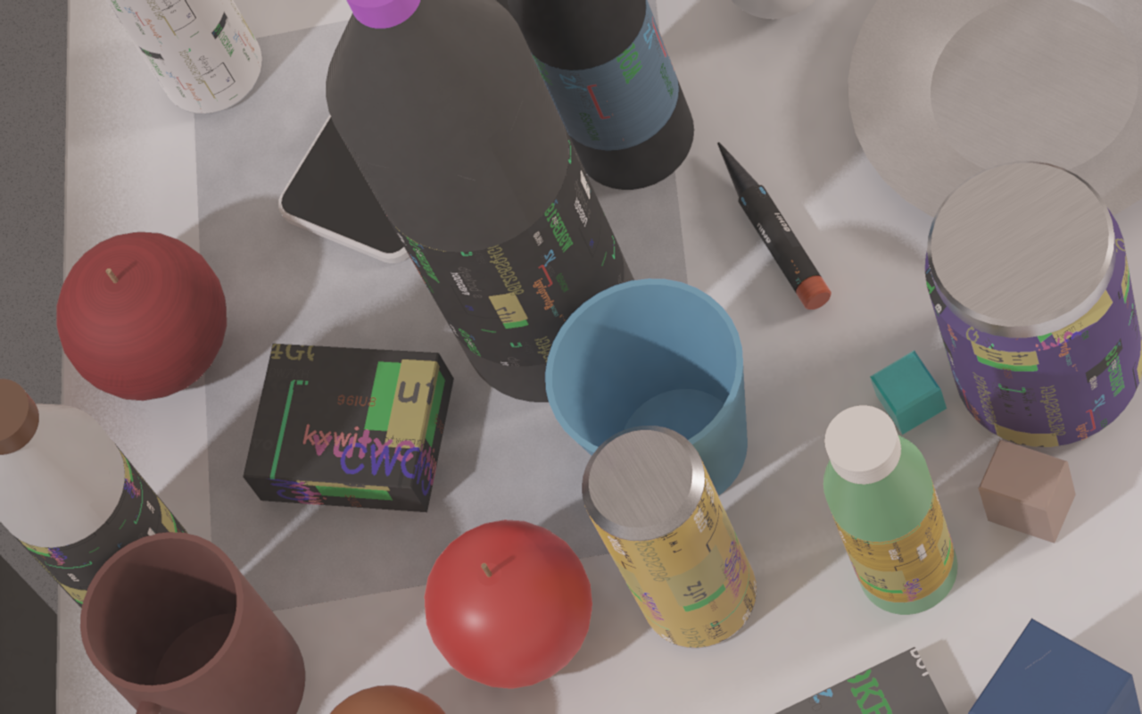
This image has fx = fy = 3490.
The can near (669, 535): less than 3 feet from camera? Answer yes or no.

no

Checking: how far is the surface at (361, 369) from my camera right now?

about 5.4 feet

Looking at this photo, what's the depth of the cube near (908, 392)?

about 5.2 feet

